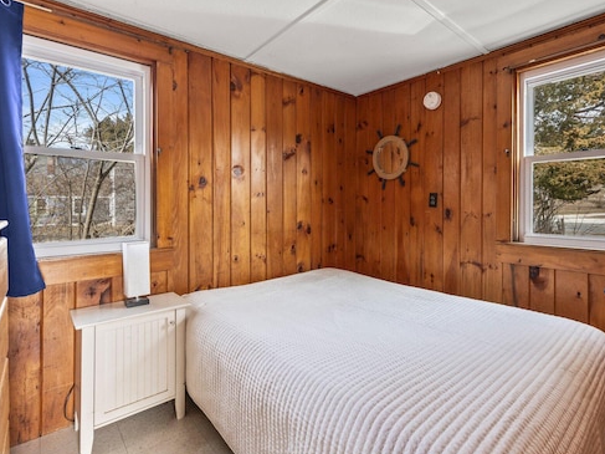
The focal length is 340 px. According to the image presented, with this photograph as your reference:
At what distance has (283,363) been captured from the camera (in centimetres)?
131

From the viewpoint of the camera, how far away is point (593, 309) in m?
1.82

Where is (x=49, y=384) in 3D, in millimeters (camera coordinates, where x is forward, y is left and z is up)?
(1883, 1295, -809)

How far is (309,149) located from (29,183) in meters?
1.86

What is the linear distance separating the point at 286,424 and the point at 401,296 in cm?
113

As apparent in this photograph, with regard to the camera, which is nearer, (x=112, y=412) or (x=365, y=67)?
(x=112, y=412)

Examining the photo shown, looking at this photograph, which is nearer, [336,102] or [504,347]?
[504,347]

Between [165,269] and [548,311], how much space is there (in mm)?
2345

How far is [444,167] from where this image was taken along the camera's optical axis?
97.0 inches

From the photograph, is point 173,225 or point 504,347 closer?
point 504,347

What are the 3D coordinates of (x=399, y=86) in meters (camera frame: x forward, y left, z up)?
(2.75, -0.80, 1.16)

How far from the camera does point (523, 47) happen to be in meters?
2.01

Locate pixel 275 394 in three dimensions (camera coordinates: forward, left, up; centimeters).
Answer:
(126, 9, -60)

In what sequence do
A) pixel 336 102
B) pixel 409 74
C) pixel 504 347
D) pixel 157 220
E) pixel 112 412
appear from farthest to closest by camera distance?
1. pixel 336 102
2. pixel 409 74
3. pixel 157 220
4. pixel 112 412
5. pixel 504 347

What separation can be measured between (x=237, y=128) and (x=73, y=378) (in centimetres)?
178

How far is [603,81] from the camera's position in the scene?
181cm

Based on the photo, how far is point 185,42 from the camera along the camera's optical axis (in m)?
2.19

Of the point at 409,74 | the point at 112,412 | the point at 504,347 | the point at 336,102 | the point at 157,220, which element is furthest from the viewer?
the point at 336,102

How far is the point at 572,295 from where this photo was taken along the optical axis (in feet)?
6.19

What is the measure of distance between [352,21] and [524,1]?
87 cm

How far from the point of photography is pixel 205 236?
237 centimetres

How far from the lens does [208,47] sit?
2.25 m

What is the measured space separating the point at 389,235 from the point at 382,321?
1.32m
